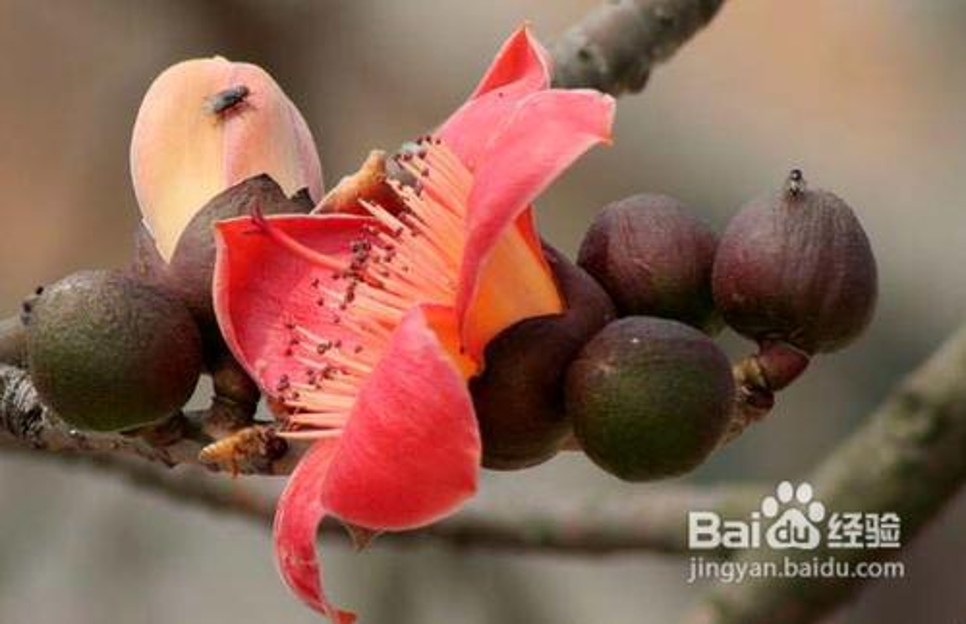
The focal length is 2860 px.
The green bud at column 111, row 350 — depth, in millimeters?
approx. 472 mm
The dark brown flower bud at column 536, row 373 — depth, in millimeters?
approx. 462 mm
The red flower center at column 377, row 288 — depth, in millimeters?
approx. 483 mm
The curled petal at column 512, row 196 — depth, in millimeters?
approx. 439 mm
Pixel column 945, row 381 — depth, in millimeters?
approx. 648 mm
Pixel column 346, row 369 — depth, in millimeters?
approx. 480 mm
